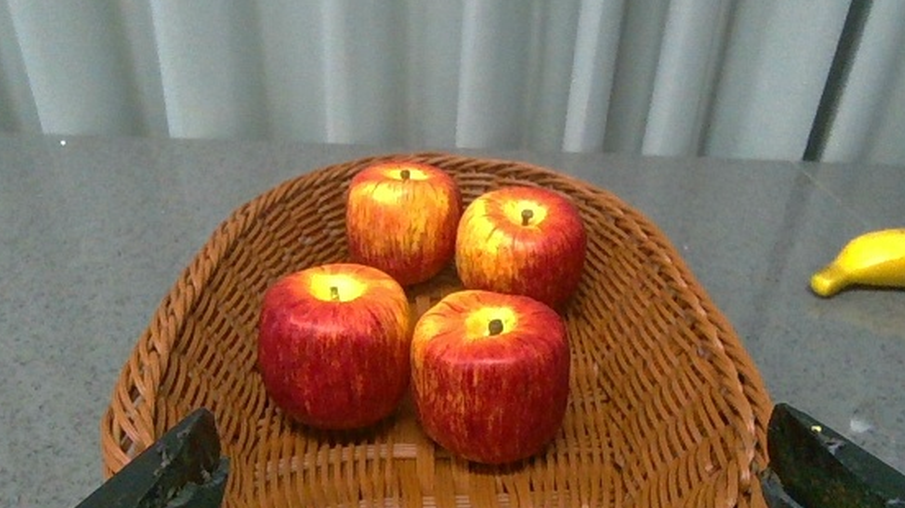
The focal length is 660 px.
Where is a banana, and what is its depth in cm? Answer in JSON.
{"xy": [899, 256], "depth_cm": 43.0}
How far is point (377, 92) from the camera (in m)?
0.662
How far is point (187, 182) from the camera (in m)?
0.569
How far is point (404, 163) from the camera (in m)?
0.393
